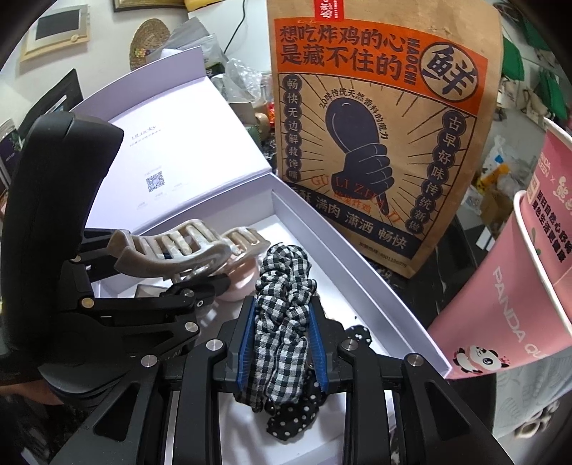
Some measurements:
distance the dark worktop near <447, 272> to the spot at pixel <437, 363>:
0.125 metres.
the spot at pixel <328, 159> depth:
0.160 metres.
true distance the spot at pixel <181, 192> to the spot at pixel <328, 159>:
0.134 metres.
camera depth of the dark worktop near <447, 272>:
0.178 metres.
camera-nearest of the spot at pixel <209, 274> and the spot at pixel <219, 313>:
The spot at pixel <209, 274>.
